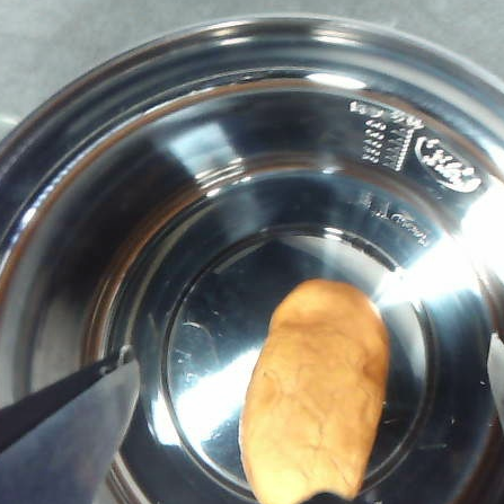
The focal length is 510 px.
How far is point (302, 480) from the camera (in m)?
0.173
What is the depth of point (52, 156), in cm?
17.3
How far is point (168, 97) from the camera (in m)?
0.179
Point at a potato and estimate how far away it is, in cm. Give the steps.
Location: (315, 394)
Edges: (245, 400), (381, 416)
Size in the image = √((381 − 245)² + (416 − 400)²) = 137 px
Actual size ≈ 5.1 cm
Depth = focal length × actual size / size in the image = 510 × 5.1 / 137 = 19.0 cm
